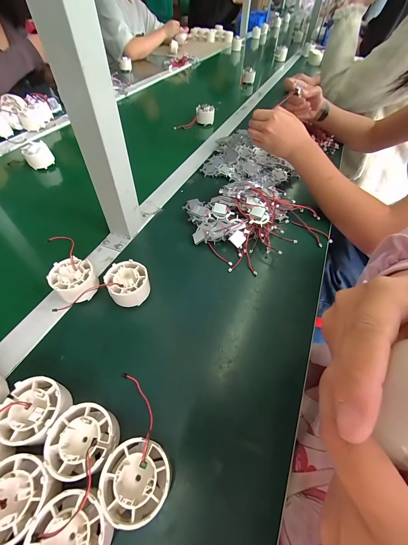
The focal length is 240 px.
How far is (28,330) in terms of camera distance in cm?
28.8

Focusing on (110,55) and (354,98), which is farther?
(110,55)

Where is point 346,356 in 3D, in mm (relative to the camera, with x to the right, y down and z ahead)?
(59, 35, 98)

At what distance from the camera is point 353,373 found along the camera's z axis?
0.092 m

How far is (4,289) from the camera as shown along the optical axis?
60.2 cm

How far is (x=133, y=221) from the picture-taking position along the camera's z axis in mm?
378

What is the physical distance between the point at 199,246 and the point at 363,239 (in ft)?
0.945

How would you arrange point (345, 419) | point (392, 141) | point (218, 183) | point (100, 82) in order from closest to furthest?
1. point (345, 419)
2. point (100, 82)
3. point (218, 183)
4. point (392, 141)

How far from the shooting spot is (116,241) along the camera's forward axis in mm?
383

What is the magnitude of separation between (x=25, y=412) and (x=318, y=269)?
15.34 inches

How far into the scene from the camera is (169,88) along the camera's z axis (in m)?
1.445

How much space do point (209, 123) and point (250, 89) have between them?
1.632 feet

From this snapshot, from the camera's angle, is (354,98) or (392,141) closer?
(392,141)

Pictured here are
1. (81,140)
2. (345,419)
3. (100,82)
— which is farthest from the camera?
(81,140)

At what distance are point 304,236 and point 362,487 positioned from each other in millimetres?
374

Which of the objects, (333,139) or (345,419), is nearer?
(345,419)

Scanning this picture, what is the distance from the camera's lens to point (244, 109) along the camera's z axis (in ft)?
2.708

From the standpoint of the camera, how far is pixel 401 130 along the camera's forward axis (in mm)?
585

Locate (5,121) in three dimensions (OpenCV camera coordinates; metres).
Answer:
(-0.513, -0.391, 0.613)

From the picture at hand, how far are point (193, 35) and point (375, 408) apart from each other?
243.2cm

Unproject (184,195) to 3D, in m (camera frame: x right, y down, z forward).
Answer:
(-0.038, -0.155, 0.473)

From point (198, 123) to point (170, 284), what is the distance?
59.2 centimetres

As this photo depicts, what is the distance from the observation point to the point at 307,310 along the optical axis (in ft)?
1.106
